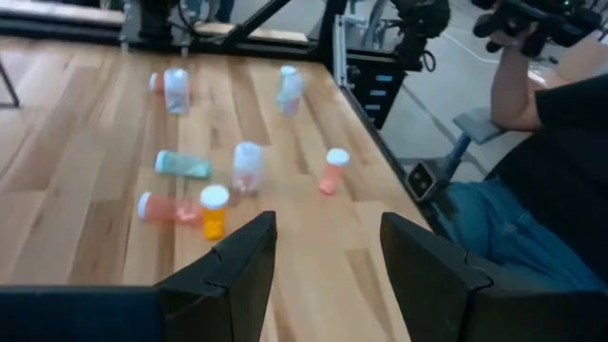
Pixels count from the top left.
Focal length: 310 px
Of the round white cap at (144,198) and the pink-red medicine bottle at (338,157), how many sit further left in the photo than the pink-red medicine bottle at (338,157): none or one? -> one
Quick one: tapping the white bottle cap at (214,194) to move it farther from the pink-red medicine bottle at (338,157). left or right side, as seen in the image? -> right
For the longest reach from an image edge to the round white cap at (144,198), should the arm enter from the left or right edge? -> right
